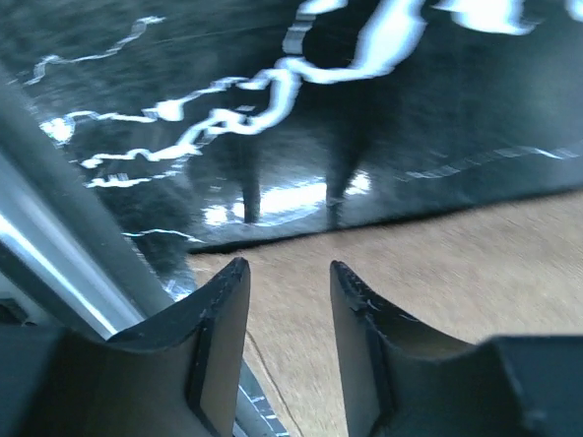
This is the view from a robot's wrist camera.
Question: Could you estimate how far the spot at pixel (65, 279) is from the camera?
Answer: Close to 7.0 inches.

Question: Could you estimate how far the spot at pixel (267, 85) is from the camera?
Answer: Close to 4.6 inches.

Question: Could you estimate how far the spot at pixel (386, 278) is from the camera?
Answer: Close to 6.9 inches.

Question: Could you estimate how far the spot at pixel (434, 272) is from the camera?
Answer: Close to 6.7 inches.

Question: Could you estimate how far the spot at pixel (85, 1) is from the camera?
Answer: Close to 4.1 inches.

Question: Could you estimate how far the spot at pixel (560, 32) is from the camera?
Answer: Close to 4.2 inches.

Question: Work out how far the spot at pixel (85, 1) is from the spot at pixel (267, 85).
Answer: The distance is about 2.1 inches.

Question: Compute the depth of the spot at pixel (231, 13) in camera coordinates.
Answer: The spot at pixel (231, 13) sits about 4.1 inches away.

